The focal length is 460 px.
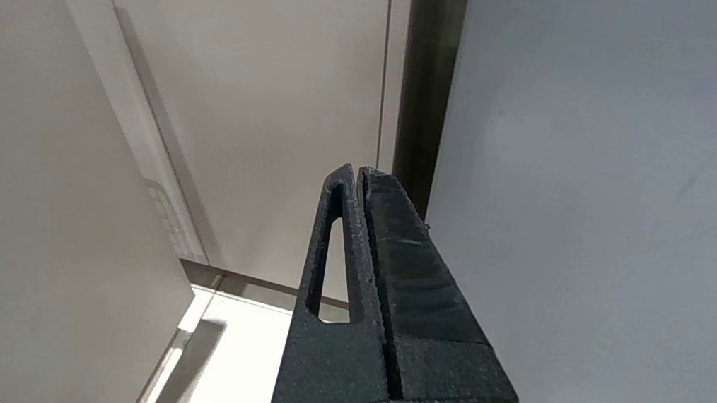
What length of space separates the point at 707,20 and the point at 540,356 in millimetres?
472

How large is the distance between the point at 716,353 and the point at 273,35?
23.34 inches

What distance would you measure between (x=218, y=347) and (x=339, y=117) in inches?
22.92

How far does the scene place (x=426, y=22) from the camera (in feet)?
1.360

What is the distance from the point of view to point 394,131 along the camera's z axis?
0.516 metres

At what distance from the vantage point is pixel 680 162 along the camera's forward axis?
37.0 cm

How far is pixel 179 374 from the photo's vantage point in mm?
842

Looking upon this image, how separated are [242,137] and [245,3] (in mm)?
185

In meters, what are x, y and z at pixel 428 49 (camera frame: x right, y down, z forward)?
(0.064, -0.144, 0.433)

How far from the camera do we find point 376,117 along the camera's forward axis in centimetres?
50.9

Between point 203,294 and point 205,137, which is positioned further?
point 203,294

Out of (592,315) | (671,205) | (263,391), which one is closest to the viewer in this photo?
(671,205)

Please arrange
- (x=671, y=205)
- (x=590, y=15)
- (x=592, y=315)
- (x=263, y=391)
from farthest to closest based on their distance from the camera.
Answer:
1. (x=263, y=391)
2. (x=592, y=315)
3. (x=671, y=205)
4. (x=590, y=15)

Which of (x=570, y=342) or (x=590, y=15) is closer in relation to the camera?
(x=590, y=15)

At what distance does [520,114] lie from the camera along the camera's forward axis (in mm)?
372

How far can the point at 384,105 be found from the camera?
49.4 cm

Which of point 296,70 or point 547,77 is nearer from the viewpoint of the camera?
point 547,77

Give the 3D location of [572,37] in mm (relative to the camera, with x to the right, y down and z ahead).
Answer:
(145, -113, 319)

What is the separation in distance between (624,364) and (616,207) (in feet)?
0.939

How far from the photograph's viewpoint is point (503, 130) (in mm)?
386

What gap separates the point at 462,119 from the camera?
0.387 meters

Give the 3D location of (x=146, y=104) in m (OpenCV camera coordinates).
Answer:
(-0.285, -0.130, 0.585)

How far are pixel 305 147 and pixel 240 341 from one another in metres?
0.498
